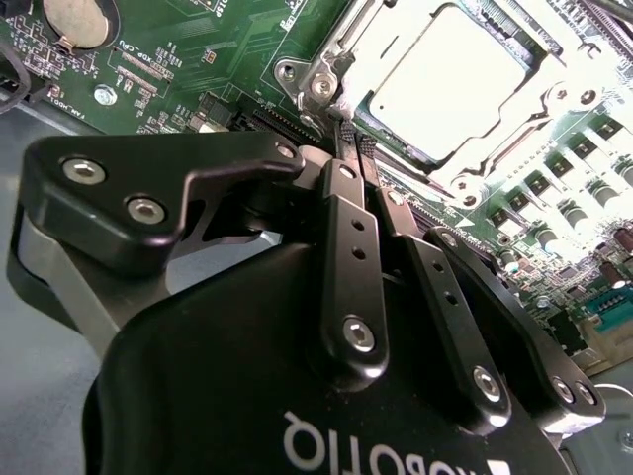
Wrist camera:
Is the cpu cover at (337, 69) in front of point (527, 454), as seen from the camera?
(1) No
(2) Yes
-> 1
Let me know the depth of point (217, 109).
(1) 29.1 centimeters
(2) 13.2 centimeters
-> 2
Okay, point (576, 230) versus point (141, 411): which one's closer to the camera?
(1) point (576, 230)
(2) point (141, 411)
-> 2
Tell me the distance between the cpu cover at (337, 69) and point (141, 411).
(1) 2.7 centimeters
(2) 11.7 centimeters
(3) 1.3 centimeters
(4) 5.6 centimeters
-> 2
